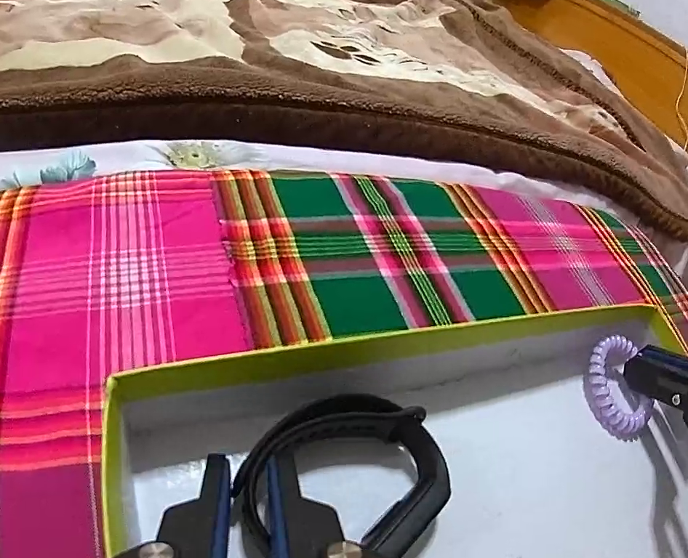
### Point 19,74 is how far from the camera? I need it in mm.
I'd estimate 401 mm.

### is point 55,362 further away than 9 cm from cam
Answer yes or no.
yes

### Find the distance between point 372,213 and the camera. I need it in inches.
Somewhere near 9.5 in.

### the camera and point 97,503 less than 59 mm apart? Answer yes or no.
no

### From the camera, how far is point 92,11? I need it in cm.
65.9 cm or so.

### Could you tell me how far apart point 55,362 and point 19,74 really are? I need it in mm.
The distance is about 487 mm.

